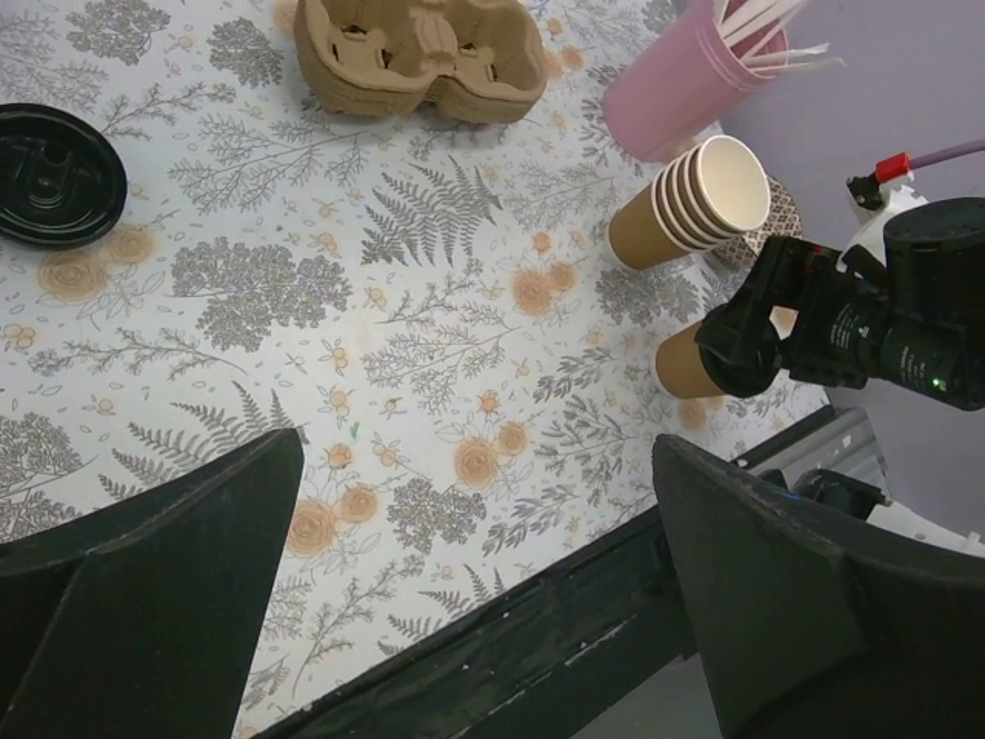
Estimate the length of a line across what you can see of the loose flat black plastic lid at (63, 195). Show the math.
Actual size ~ 9.0 cm
Endpoints: (63, 111), (63, 248)
Size in pixels = 248 - 111 = 137 px
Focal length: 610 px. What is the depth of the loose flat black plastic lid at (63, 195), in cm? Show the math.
Depth = focal length * actual size / size in pixels = 610 * 9.0 / 137 = 40.1 cm
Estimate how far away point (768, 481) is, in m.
0.671
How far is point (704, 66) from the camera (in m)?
0.558
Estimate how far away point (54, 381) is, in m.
0.389
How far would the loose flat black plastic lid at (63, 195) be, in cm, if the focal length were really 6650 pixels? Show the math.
Depth = focal length * actual size / size in pixels = 6650 * 9.0 / 137 = 436.9 cm
